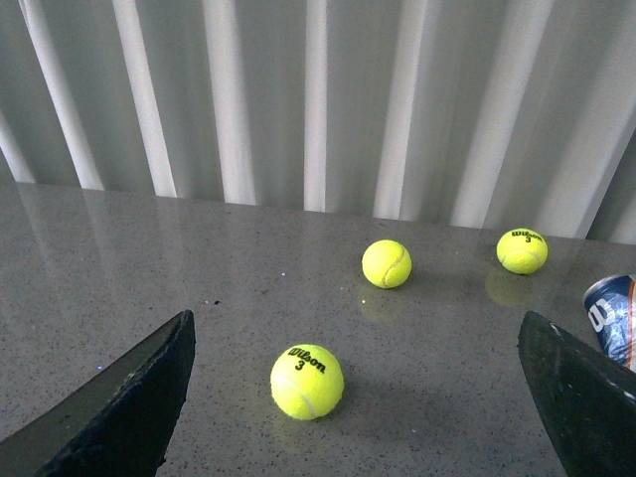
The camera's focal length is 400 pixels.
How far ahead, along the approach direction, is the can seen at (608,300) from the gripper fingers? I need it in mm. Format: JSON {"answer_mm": 247}
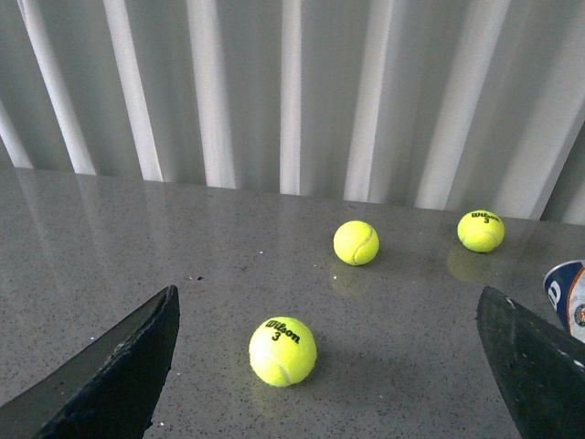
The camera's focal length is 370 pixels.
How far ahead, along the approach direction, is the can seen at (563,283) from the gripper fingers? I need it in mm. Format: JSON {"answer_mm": 238}
